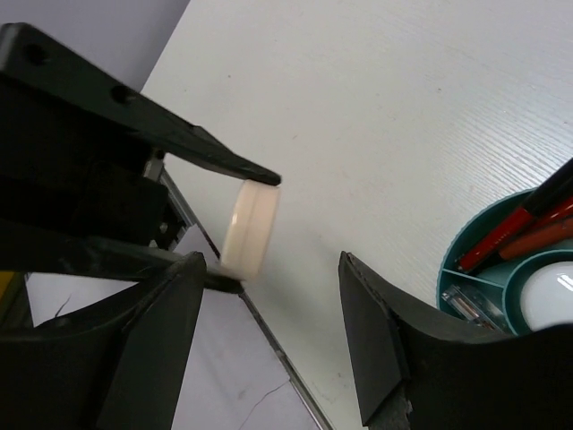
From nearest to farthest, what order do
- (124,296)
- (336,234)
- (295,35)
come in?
(124,296)
(336,234)
(295,35)

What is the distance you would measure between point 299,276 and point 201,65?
1.461 ft

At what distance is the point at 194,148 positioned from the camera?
16.0 cm

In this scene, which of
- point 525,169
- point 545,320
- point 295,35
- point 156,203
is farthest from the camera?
point 295,35

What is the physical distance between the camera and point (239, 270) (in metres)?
0.155

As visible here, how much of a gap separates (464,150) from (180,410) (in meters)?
0.515

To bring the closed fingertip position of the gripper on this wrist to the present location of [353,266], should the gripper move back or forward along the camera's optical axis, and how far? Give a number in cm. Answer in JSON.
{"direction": "back", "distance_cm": 2.4}

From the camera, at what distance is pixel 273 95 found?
0.515 m

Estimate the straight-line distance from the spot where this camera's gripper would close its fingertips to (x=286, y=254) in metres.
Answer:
0.304

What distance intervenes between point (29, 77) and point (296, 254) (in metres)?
0.342

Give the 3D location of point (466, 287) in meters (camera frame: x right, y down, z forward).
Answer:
(0.129, 0.048, 0.250)

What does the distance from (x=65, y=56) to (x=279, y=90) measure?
396 millimetres

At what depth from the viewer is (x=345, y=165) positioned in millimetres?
422

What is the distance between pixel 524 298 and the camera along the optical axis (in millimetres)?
149

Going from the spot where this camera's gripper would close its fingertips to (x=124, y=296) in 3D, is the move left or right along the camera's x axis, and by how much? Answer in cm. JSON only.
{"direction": "left", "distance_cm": 3.8}

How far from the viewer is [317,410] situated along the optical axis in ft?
1.272

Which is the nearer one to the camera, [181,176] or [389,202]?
[389,202]

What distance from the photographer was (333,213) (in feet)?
1.381

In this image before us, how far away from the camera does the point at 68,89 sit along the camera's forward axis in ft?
0.467

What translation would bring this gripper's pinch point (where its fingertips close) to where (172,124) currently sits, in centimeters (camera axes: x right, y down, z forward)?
(-4.6, -6.0, 1.0)

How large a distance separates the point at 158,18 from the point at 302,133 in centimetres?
50.5

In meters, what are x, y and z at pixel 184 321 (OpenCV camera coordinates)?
(-0.035, 0.035, 0.121)

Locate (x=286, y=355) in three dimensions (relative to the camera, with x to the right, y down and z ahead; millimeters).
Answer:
(0, 164, 425)

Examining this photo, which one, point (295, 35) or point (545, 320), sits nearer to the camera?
point (545, 320)

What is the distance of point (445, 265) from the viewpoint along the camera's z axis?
0.817ft

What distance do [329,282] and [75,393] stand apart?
0.360 metres

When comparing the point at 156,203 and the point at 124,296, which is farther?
the point at 156,203
